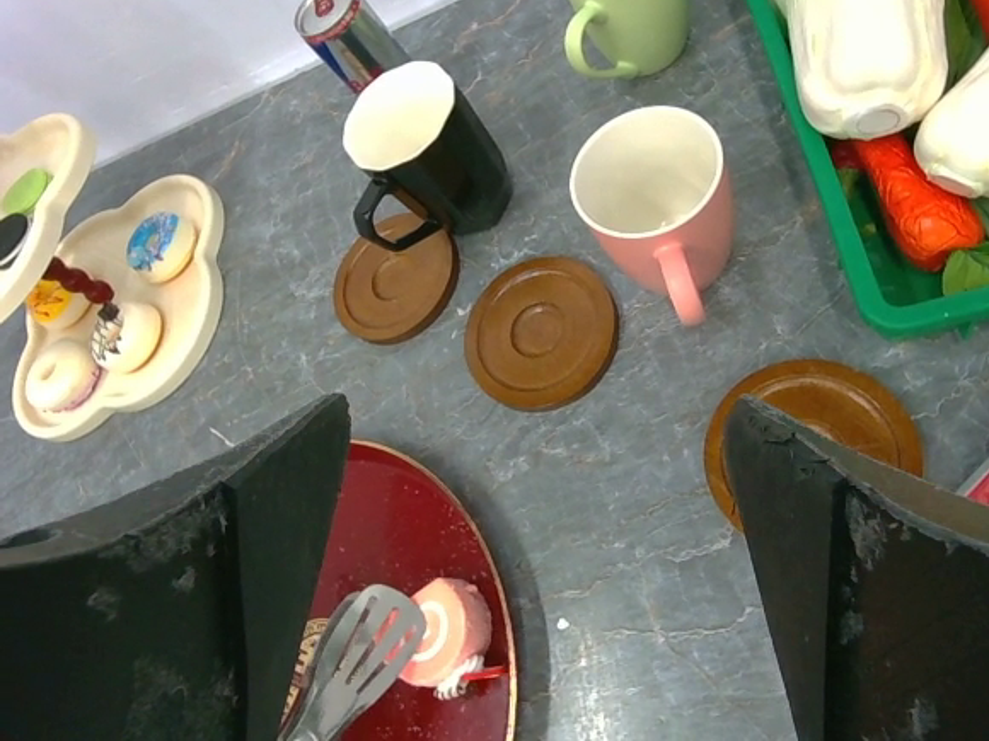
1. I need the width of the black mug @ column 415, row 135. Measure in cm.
9.2
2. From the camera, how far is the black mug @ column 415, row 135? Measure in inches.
16.4
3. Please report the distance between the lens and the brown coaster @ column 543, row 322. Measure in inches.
17.9
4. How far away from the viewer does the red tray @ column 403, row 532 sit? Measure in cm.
44.0
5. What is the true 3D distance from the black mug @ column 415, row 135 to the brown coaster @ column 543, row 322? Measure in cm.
14.6
